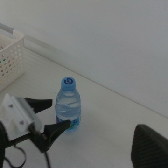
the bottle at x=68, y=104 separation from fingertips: 35.2 cm
